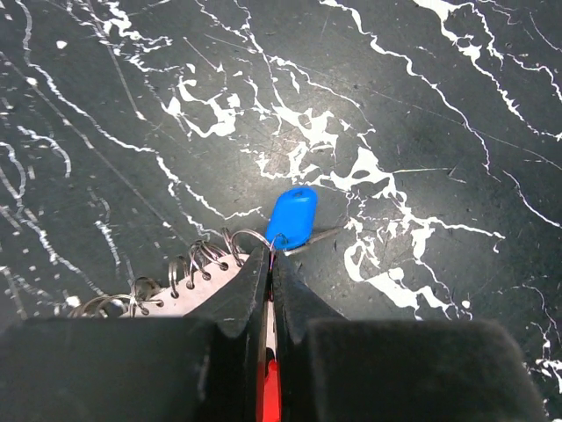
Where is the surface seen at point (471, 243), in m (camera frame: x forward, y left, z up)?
(0.192, -0.111, -0.017)

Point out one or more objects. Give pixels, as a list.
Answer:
- silvery wire coil (198, 264)

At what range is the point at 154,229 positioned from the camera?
0.634 feet

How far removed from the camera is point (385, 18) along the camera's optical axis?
0.191 metres

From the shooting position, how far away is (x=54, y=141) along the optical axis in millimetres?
193

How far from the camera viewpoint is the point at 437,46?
191mm

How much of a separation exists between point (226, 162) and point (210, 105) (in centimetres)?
3.3

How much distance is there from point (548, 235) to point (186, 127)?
213mm

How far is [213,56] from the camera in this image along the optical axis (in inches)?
7.57

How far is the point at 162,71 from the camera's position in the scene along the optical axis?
0.192 m

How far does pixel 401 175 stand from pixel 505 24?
0.339ft

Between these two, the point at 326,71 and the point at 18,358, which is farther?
the point at 326,71

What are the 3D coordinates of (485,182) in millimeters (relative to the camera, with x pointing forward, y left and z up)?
(192, -119, 17)

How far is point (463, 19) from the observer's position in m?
0.191

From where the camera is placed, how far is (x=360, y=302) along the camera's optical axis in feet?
0.633

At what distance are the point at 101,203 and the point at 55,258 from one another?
41 millimetres

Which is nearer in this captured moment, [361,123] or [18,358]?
[18,358]
